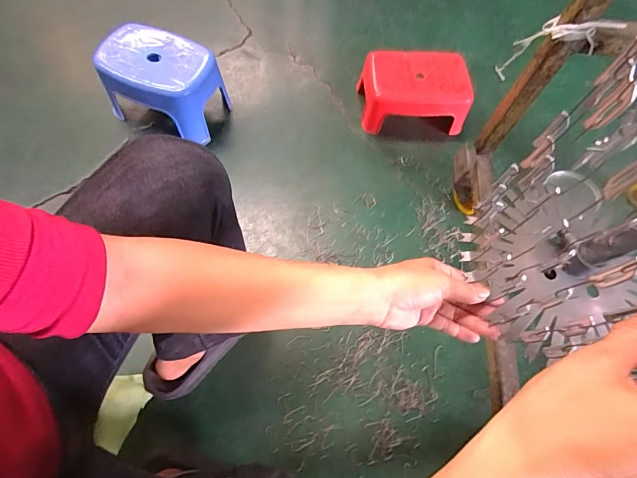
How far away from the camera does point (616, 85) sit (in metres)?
0.227

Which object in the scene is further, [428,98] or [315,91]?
[315,91]

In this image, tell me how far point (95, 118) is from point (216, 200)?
0.807m

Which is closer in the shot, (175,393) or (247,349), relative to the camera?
(175,393)

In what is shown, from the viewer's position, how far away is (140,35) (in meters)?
0.808

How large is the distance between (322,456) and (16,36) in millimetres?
1268

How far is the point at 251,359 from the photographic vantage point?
2.261ft

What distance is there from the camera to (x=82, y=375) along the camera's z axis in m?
0.402

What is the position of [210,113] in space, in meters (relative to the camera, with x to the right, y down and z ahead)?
(-0.263, -0.304, 0.923)

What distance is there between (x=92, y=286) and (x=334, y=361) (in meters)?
0.512

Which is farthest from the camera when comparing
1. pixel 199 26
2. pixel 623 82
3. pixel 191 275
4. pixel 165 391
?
pixel 199 26

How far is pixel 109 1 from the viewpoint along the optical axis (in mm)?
1083

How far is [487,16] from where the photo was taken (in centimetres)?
116.7

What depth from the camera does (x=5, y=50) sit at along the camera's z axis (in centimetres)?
98.1

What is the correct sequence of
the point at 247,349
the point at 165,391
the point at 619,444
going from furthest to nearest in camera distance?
the point at 247,349 → the point at 165,391 → the point at 619,444

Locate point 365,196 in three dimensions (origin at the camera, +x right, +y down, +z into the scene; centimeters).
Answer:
(10.2, -9.3, 83.1)

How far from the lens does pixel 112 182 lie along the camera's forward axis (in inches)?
13.34

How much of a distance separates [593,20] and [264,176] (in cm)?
59.5

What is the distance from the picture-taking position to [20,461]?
1.045 ft

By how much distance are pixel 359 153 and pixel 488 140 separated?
0.287m

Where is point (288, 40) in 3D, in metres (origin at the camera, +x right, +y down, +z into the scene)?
(-0.078, -0.522, 0.999)

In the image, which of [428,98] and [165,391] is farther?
[428,98]

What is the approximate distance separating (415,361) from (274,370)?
0.862ft
